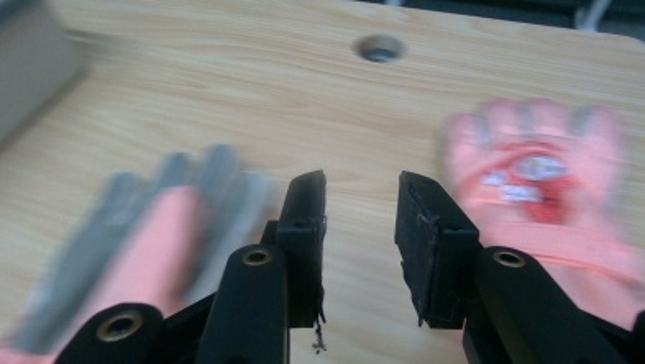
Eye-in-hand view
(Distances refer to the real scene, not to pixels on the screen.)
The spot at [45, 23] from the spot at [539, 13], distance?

1719 millimeters

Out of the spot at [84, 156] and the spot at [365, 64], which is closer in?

the spot at [84, 156]

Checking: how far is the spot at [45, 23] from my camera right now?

309 millimeters

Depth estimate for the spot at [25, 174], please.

286 millimeters

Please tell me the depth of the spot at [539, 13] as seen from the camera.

1469 millimeters

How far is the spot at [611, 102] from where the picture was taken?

298 millimeters

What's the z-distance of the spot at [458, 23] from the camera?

382 millimeters

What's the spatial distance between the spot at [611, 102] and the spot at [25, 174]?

487 millimeters

